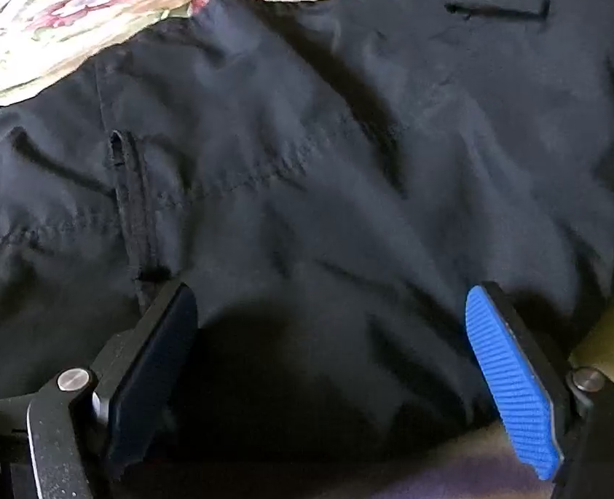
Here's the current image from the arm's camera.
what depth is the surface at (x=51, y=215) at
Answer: ~16.6 cm
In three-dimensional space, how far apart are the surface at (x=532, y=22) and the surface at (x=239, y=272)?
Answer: ~14.6 cm
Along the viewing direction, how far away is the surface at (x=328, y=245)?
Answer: ~14.6 cm
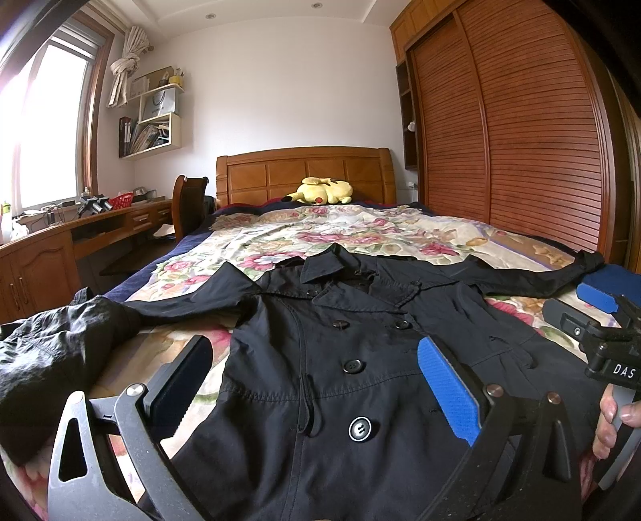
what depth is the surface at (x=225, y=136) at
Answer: ~168.8 cm
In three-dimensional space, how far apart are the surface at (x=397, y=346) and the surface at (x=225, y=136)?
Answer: ~199.3 cm
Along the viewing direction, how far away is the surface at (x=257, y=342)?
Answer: ~30.9 cm
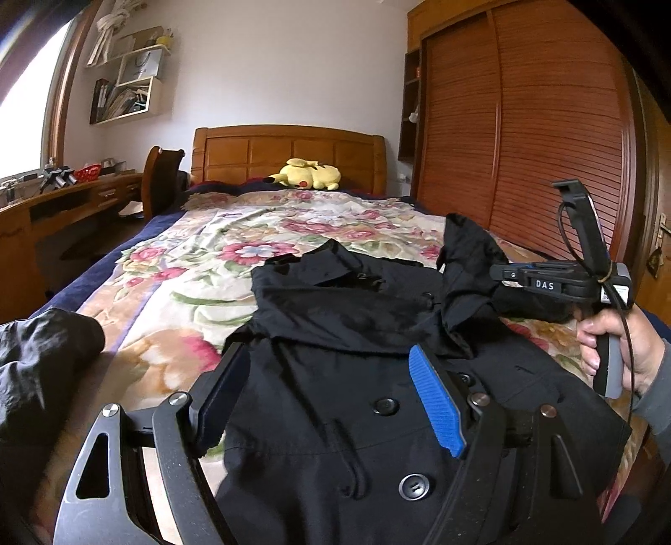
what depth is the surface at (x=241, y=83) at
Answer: ~136.3 cm
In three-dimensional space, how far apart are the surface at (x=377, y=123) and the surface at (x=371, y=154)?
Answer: ~28.7 cm
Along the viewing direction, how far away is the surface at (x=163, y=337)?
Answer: ~29.7 cm
